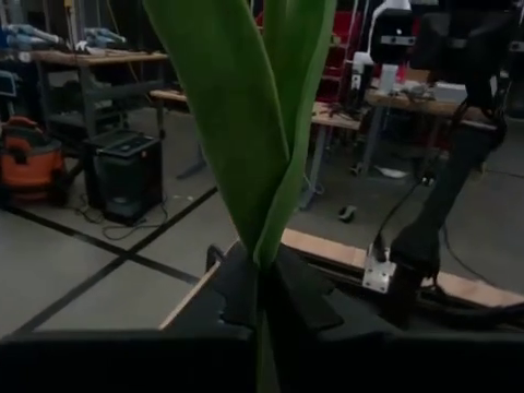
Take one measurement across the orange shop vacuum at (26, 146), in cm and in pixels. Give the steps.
True size ≈ 64.6 cm
Opposite edges: (26, 118), (27, 200)
Size in the image = √((27 − 26)² + (200 − 118)²) = 82 px
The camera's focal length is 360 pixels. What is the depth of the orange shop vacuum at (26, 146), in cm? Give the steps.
Depth = focal length × true size / size in the image = 360 × 64.6 / 82 = 283.6 cm
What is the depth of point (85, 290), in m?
2.005
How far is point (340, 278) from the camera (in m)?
0.791
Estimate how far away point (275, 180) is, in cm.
8.8
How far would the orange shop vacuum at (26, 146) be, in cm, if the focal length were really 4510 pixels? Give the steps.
Depth = focal length × true size / size in the image = 4510 × 64.6 / 82 = 3553.0 cm
